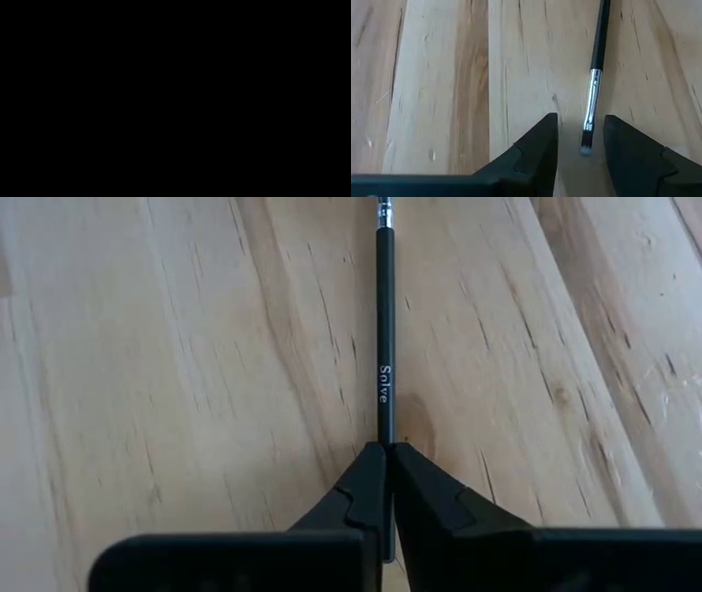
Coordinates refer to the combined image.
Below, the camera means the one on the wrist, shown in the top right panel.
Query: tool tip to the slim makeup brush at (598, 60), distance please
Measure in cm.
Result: About 3.3 centimetres straight-line.
